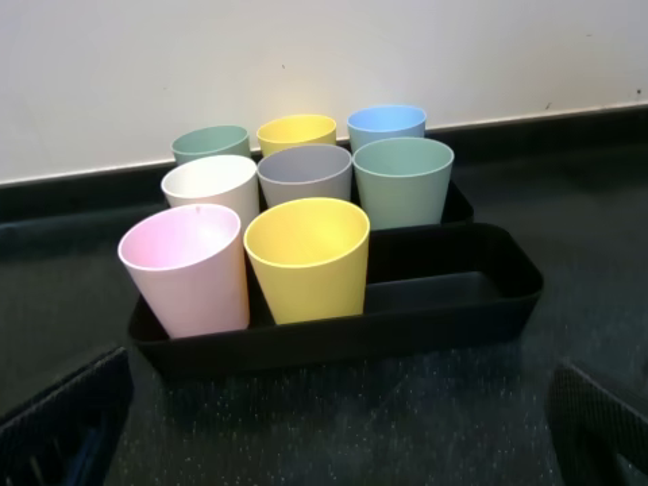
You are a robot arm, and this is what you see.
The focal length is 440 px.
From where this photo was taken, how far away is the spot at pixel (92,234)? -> Approximately 47.3 cm.
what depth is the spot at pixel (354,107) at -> Roughly 48.1 cm.
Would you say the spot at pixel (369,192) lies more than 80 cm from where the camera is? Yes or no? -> No
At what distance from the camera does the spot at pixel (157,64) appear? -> 44.8 cm from the camera.
